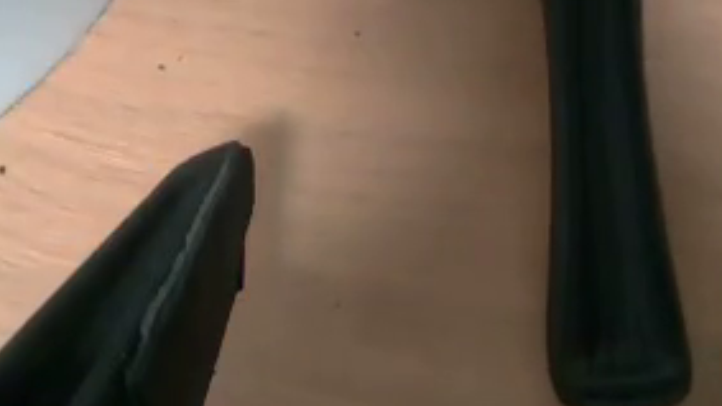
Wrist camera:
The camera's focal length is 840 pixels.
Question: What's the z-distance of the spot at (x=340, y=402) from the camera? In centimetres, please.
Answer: Approximately 15.5 cm.

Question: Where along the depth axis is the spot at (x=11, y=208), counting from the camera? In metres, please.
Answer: Roughly 0.181 m from the viewpoint.

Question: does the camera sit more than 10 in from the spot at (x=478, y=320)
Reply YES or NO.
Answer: NO

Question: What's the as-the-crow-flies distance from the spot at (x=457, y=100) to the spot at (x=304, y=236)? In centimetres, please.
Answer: approx 3.9 cm

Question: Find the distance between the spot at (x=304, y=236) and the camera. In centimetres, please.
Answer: Close to 16.4 cm.

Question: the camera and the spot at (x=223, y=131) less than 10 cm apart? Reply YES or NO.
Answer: NO

